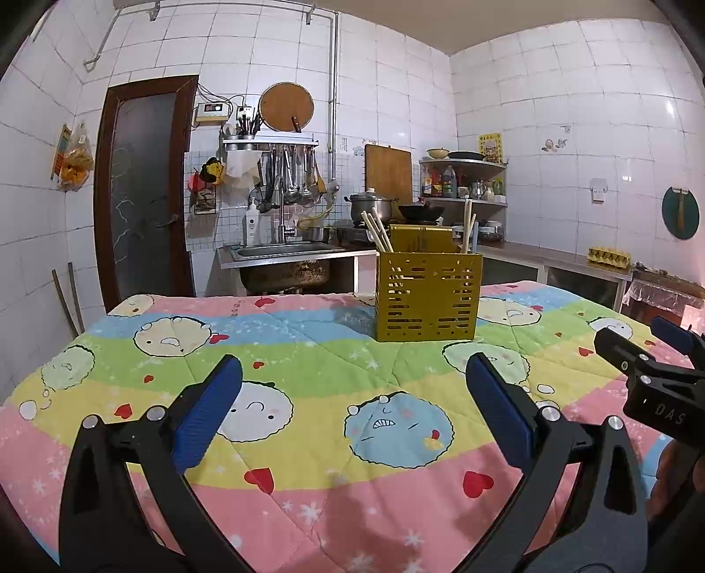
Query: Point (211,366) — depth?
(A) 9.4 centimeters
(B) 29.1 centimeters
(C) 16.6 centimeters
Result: B
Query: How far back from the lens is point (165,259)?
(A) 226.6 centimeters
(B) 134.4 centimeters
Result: B
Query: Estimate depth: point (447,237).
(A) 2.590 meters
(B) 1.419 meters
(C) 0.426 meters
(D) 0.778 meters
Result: C
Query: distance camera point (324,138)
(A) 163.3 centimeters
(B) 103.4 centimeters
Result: A
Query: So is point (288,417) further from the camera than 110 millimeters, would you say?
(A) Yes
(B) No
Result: A
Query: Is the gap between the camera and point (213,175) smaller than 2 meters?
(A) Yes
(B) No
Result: A
